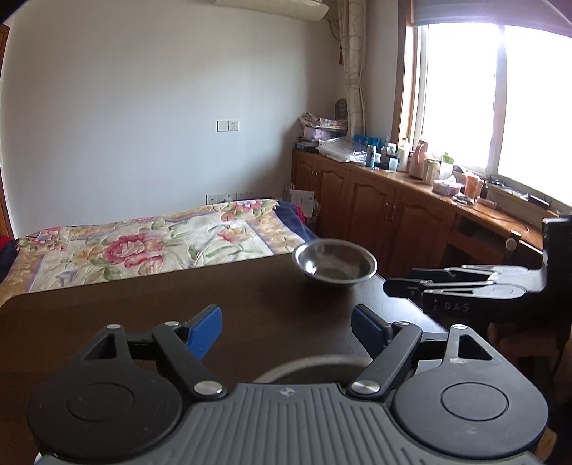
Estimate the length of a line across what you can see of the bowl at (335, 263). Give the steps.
Physical size ≈ 12.9 cm
Edge pixels: (292, 255), (376, 267)
Size in the image = √((376 - 292)² + (267 - 255)²) = 85 px
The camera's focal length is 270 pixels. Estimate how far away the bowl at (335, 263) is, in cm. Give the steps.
Distance from the camera = focal length × physical size / size in the image = 270 × 12.9 / 85 = 41.0 cm
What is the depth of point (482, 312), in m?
0.151
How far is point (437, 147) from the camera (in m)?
1.492
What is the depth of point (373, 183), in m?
1.448
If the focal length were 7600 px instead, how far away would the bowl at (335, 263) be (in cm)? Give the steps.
Distance from the camera = focal length × physical size / size in the image = 7600 × 12.9 / 85 = 1153.4 cm
